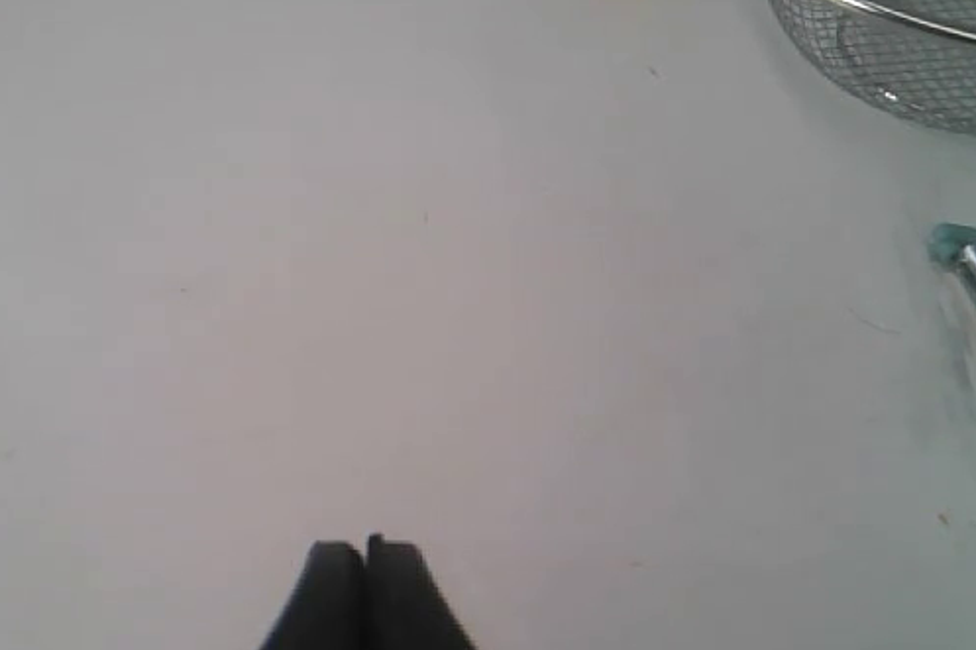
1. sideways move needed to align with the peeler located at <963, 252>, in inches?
7.3in to the right
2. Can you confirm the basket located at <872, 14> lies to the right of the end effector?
Yes
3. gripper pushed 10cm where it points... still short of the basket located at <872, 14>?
Yes
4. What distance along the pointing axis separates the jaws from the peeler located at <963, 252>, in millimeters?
188mm
